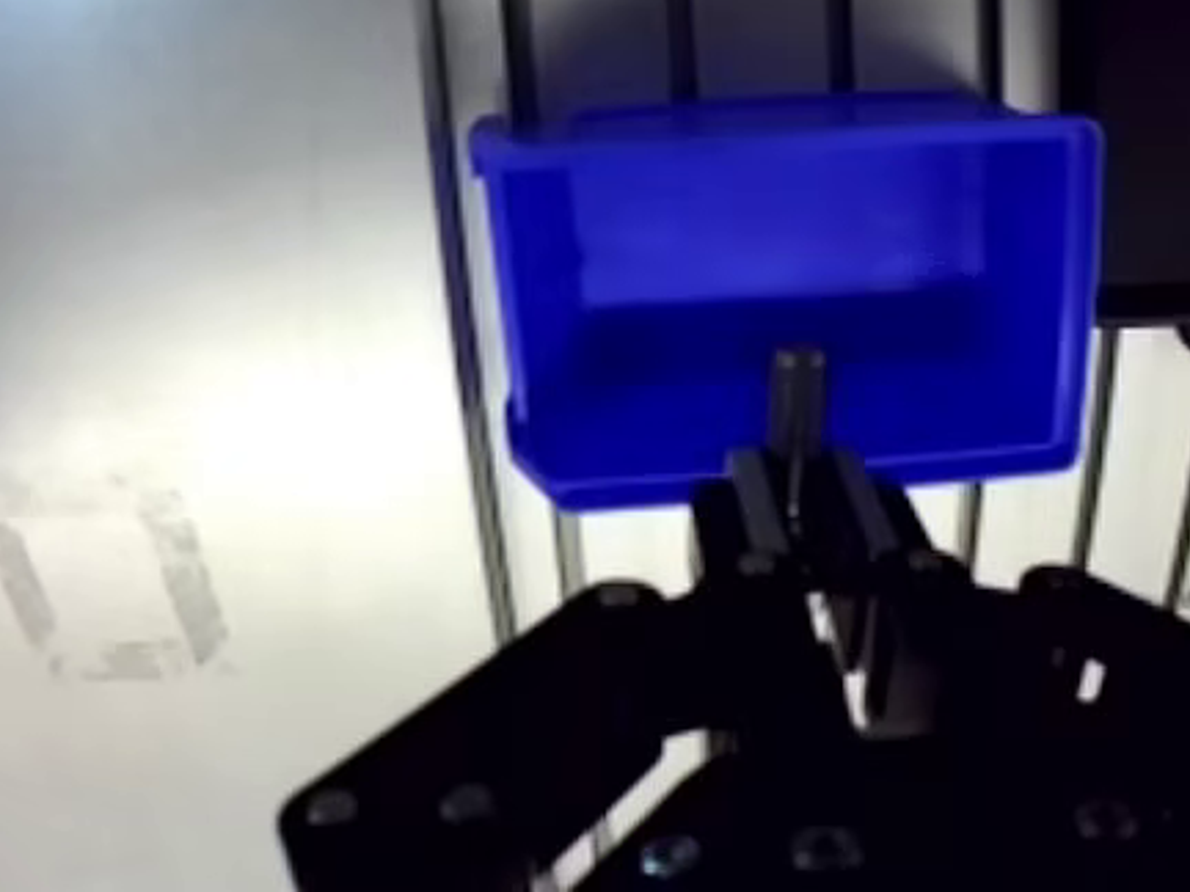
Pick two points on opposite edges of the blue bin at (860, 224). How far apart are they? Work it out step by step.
True span ≈ 17.0 cm
Edges: (506, 316), (1094, 273)
Span in pixels = √((1094 − 506)² + (316 − 273)²) = 590 px
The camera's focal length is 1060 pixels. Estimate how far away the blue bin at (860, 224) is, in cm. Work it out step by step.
Distance = focal length × true span / span in pixels = 1060 × 17.0 / 590 = 30.5 cm
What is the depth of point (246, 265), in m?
0.33
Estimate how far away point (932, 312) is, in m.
0.34
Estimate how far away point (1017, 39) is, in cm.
31.1
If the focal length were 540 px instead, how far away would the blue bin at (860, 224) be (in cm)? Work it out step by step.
Distance = focal length × true span / span in pixels = 540 × 17.0 / 590 = 15.6 cm
